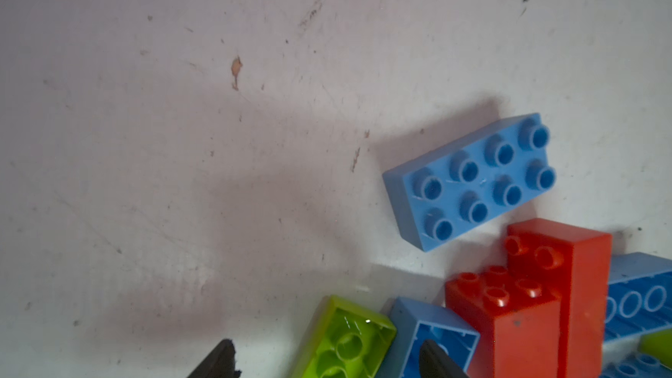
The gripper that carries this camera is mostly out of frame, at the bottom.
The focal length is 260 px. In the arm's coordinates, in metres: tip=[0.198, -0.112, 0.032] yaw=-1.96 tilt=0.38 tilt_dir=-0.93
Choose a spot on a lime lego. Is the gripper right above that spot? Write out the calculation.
Lime lego: at (330, 374)
Spot straight below the gripper: (316, 329)
Gap right in the picture ≈ 0.006 m
Gap up in the picture ≈ -0.022 m
Picture right, in the arm's axes = (cos(yaw), sin(yaw)) = (cos(-1.96), sin(-1.96)) = (-0.379, -0.925)
Picture up, in the arm's axes = (-sin(yaw), cos(yaw)) = (0.925, -0.379)
Move = gap right × picture right + gap up × picture up = 0.006 × (-0.379, -0.925) + (-0.022) × (0.925, -0.379) = (-0.023, 0.003) m
Goal = tip + move = (0.198, -0.112) + (-0.023, 0.003) = (0.175, -0.109) m
Distance to move = √((-0.023)² + 0.003²) = 0.023 m
Lined up (within 0.02 m)? 0.023 ≥ 0.02, so no
